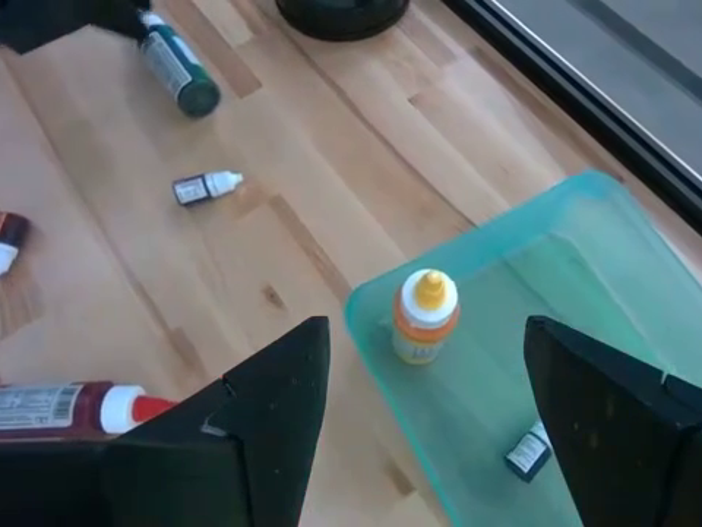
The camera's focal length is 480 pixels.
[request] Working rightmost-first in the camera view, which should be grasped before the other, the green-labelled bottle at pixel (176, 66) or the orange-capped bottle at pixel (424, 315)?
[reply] the orange-capped bottle
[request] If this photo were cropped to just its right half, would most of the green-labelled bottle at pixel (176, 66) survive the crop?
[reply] no
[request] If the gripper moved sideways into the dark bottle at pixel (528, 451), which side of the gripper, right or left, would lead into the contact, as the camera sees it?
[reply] right
